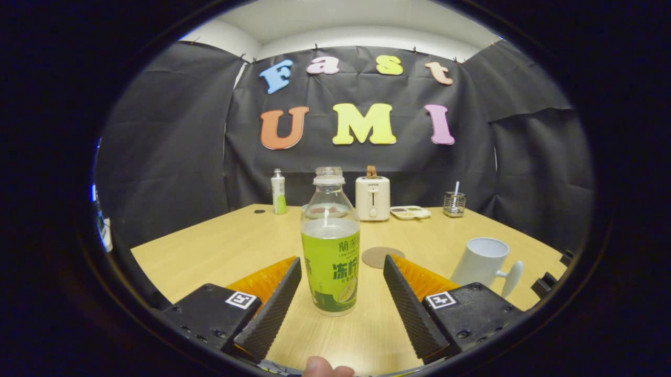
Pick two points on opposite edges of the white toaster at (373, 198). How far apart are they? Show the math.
True span ≈ 11.6 cm
Edge pixels: (355, 199), (389, 198)
Apparent span = √((389 − 355)² + (199 − 198)²) = 34 px
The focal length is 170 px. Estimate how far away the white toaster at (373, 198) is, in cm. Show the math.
Distance from the camera = focal length × true span ÷ apparent span = 170 × 11.6 ÷ 34 = 58.0 cm
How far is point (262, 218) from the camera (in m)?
0.608
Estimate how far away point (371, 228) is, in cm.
50.8
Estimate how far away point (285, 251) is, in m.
0.346
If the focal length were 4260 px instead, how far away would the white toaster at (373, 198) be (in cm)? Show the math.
Distance from the camera = focal length × true span ÷ apparent span = 4260 × 11.6 ÷ 34 = 1453.4 cm
